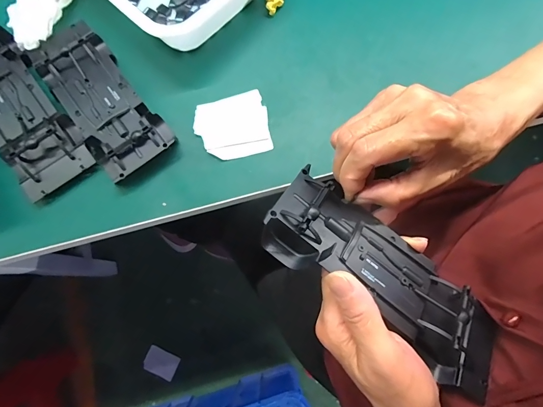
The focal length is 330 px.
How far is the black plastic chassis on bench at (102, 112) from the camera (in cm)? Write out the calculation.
Edges: (55, 33), (145, 163)
Actual size ≈ 16.8 cm
Size in the image = sqrt((145 - 55)^2 + (163 - 33)^2) = 158 px
Distance = focal length * actual size / size in the image = 330 * 16.8 / 158 = 35.1 cm
